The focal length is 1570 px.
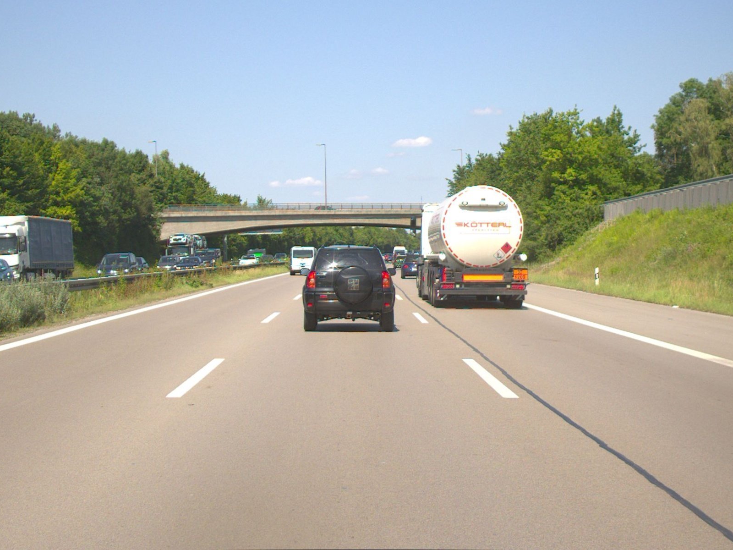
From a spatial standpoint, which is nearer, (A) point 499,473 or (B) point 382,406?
(A) point 499,473

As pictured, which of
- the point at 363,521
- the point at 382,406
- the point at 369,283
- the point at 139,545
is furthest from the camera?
the point at 369,283

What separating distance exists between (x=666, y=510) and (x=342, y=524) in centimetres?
202

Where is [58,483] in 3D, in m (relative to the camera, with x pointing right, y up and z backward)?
(-2.04, -1.37, -10.36)

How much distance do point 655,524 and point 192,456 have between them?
12.9ft

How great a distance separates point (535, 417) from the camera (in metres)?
14.7

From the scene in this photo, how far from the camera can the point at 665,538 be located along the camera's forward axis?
27.7 ft

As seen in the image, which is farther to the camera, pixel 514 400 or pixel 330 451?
pixel 514 400

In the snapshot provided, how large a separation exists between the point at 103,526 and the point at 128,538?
44cm

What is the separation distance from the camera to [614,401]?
16.2 m

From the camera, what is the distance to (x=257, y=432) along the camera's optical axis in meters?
13.3

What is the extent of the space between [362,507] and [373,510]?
2.8 inches

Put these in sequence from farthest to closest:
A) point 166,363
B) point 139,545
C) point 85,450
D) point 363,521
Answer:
point 166,363 > point 85,450 > point 363,521 > point 139,545

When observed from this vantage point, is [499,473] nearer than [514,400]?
Yes

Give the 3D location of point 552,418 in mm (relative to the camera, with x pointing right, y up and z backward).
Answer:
(1723, -1321, -14571)

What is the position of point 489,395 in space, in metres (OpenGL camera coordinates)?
(1.33, -1.28, -16.87)

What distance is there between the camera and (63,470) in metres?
10.9

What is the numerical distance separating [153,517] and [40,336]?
19.3m

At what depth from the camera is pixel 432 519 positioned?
352 inches

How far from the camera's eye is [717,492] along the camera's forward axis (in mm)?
10077

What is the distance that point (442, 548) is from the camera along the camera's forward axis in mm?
8103

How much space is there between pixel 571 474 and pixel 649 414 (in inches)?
172

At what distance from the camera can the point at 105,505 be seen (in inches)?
372
